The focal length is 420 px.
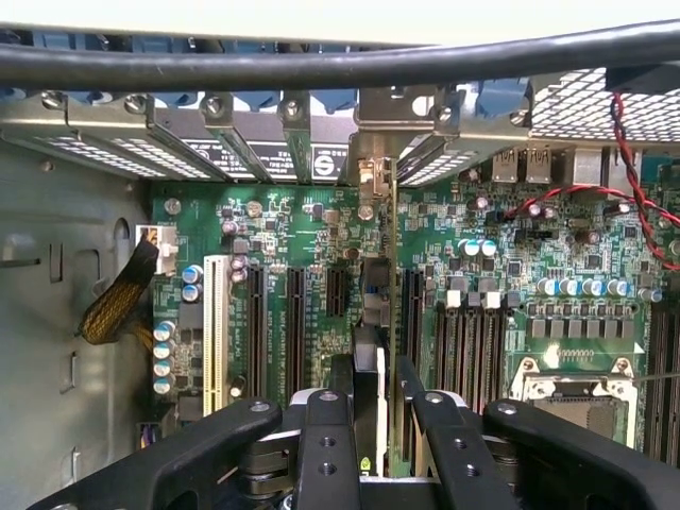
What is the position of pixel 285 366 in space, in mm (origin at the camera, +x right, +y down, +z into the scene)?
(-29, 56, 221)

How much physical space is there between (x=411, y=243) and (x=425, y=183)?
37 mm

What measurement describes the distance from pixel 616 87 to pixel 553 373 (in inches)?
7.07

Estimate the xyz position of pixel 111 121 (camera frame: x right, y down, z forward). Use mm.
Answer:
(-59, -35, 106)

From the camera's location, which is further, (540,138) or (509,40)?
(540,138)

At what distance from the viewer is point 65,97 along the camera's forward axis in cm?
10.5

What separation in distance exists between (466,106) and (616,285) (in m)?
0.174

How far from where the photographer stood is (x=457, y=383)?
0.741 feet

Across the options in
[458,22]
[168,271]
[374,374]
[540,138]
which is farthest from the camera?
[168,271]

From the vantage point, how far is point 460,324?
22.4 cm

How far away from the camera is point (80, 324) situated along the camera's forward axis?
0.507 ft

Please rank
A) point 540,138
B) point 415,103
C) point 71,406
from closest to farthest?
1. point 415,103
2. point 71,406
3. point 540,138

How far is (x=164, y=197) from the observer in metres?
0.216

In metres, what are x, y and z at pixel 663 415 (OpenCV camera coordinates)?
(0.186, 0.090, 0.237)

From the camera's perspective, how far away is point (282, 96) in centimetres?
10.6

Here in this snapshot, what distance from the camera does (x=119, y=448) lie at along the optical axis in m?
0.199

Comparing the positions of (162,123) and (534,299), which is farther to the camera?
(534,299)

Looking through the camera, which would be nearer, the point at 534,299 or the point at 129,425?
the point at 129,425

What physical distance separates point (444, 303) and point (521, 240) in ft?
0.186

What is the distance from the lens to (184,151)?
5.58 inches

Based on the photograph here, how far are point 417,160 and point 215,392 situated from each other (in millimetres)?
149

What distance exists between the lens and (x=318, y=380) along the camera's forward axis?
0.738ft

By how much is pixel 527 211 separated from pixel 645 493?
16.9cm
